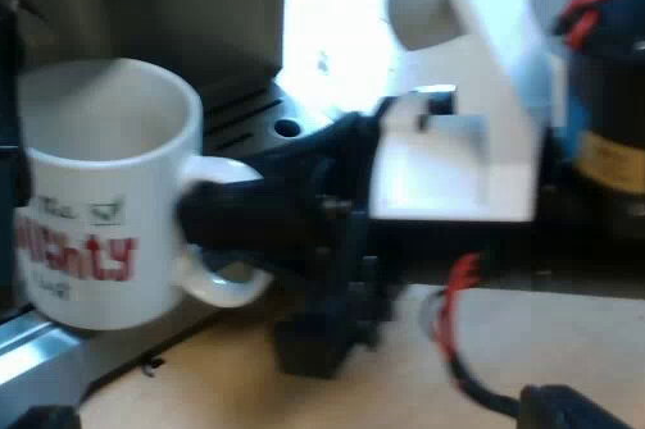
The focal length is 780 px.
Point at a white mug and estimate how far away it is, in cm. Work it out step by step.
Position in the image: (112, 126)
Endpoints: (121, 59), (150, 319)
Span in pixels = √((150 − 121)² + (319 − 59)²) = 262 px
True span ≈ 11.6 cm
Distance = focal length × true span ÷ span in pixels = 780 × 11.6 ÷ 262 = 34.5 cm
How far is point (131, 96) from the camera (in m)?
0.348
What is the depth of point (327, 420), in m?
0.404
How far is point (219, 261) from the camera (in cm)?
35.6
